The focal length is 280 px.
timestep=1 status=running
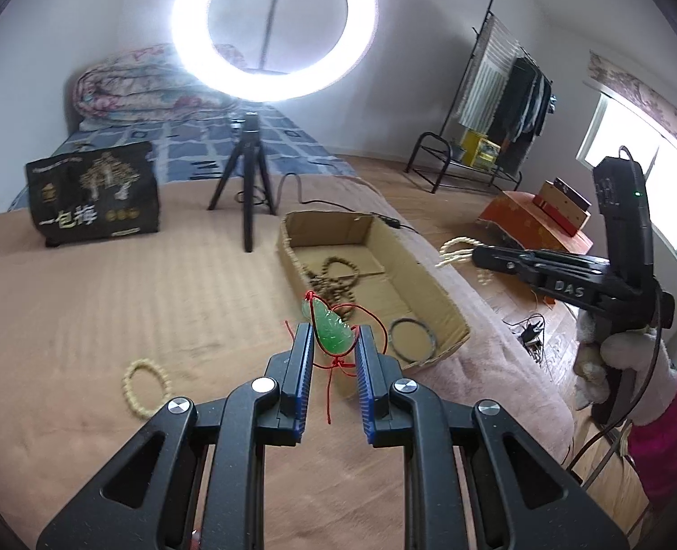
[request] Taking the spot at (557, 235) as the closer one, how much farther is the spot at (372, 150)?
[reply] 77 centimeters.
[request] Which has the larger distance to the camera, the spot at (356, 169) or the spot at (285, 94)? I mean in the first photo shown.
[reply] The spot at (356, 169).
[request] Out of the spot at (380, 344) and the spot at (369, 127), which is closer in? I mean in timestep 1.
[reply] The spot at (380, 344).
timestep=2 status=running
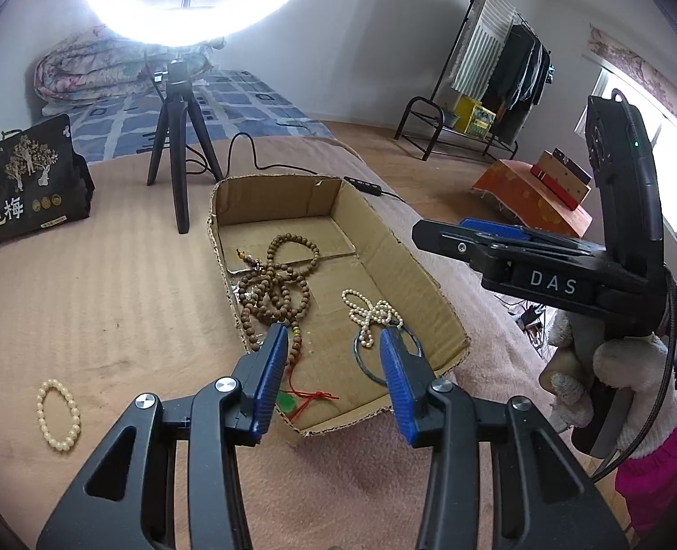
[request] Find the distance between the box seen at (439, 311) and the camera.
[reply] 25 centimeters.
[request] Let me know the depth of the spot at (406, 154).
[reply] 165 centimeters.
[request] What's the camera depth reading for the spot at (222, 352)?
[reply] 21 centimeters.
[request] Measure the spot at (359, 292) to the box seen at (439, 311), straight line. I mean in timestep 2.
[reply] 9 centimeters.
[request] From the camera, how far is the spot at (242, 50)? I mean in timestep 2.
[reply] 105 centimeters.
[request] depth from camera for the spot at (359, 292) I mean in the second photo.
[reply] 30 centimeters.
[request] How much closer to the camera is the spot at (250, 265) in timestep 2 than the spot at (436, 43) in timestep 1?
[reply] 119 centimeters.
